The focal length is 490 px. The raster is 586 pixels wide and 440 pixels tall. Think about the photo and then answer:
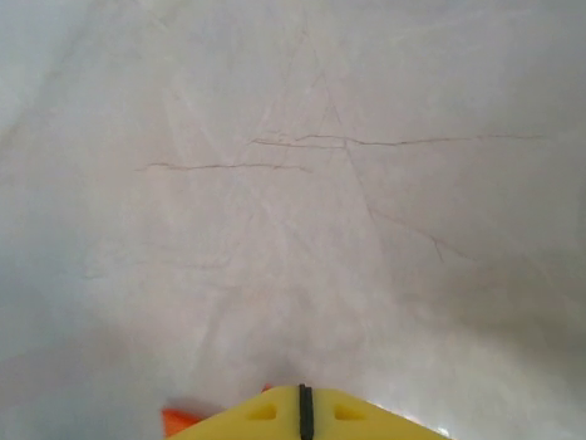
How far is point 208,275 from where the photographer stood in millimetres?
150

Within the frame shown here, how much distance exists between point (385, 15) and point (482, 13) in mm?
21

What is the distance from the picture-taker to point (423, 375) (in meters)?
0.111

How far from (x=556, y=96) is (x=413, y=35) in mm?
32

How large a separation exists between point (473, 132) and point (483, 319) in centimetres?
3.9

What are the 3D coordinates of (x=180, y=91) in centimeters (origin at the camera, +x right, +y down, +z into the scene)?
(-3.4, -3.8, 14.9)

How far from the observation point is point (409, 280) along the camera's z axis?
0.111 meters

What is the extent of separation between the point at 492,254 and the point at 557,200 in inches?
0.63

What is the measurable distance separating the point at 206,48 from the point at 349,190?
0.061 m

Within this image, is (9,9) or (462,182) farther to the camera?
(9,9)

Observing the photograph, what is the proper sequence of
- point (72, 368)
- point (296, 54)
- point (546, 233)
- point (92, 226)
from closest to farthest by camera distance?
point (546, 233)
point (296, 54)
point (92, 226)
point (72, 368)

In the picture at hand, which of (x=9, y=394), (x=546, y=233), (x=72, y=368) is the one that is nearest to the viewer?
(x=546, y=233)

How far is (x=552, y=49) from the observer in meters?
0.089

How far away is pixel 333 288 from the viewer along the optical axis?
12.3 cm

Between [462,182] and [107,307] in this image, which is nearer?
[462,182]

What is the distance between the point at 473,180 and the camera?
0.100 metres

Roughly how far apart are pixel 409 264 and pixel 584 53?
5.3 cm

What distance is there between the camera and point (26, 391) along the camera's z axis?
9.38 inches

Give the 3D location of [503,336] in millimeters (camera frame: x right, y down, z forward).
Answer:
(43, 24, 99)

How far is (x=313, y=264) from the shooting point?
12.6 cm

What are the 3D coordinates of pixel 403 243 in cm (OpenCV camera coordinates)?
(2.5, 0.5, 11.0)

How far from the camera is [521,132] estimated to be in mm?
93

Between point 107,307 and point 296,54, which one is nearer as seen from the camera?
point 296,54
